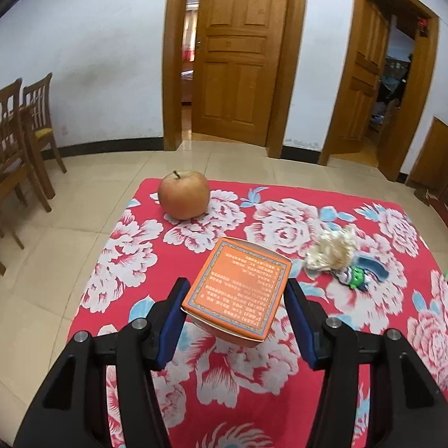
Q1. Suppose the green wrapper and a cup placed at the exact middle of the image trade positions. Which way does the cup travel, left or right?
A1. right

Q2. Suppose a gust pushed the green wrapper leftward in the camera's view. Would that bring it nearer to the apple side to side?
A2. yes

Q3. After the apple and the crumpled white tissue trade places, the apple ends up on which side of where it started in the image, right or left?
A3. right

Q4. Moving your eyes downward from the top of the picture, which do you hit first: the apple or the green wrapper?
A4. the apple

